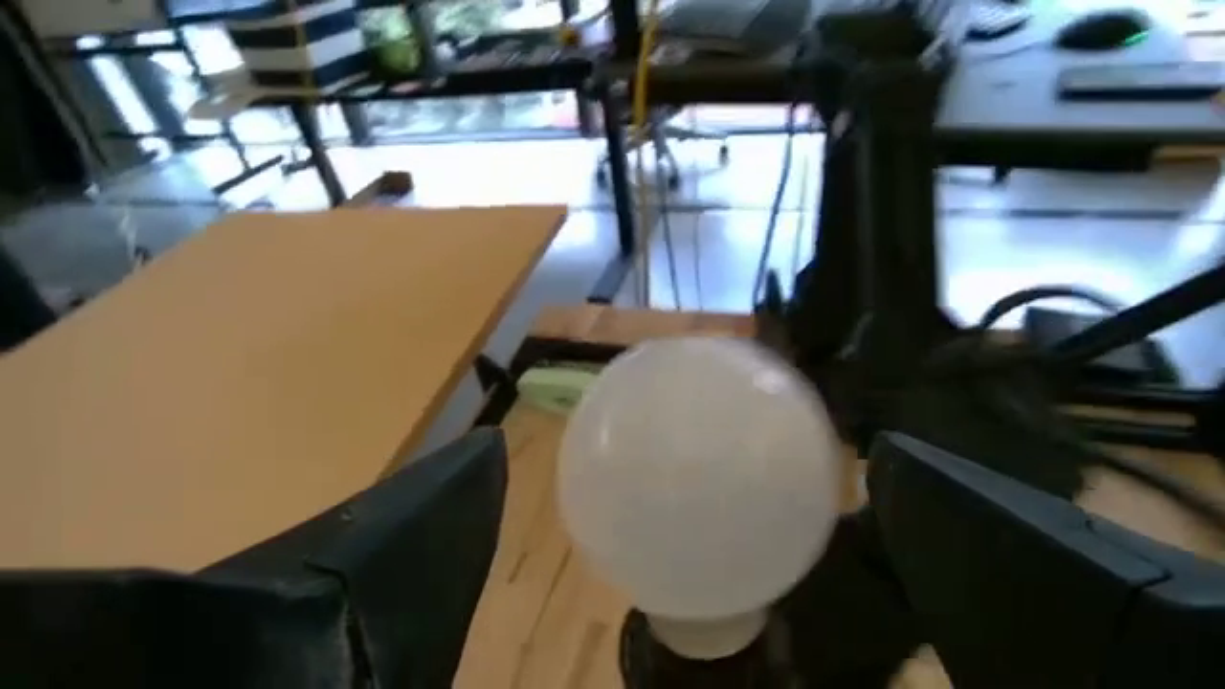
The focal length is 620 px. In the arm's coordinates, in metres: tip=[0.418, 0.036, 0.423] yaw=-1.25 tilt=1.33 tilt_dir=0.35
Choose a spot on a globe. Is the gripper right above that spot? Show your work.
Globe: pixel (699, 477)
Going straight down, the gripper lands at: (691, 613)
Error right in the image ≈ 0.005 m
Error up in the image ≈ 0.014 m
Image right, in the arm's axes = (cos(yaw), sin(yaw)) = (cos(-1.25), sin(-1.25)) = (0.315, -0.949)
Image up, in the arm's axes = (-sin(yaw), cos(yaw)) = (0.949, 0.315)
Move = error right × image right + error up × image up = 0.005 × (0.315, -0.949) + 0.014 × (0.949, 0.315) = (0.015, 0.000) m
Goal = tip + move = (0.418, 0.036) + (0.015, 0.000) = (0.433, 0.036) m
Distance to move = √(0.015² + 0.000²) = 0.015 m
Lined up (within 0.02 m)? 0.015 < 0.02, so yes
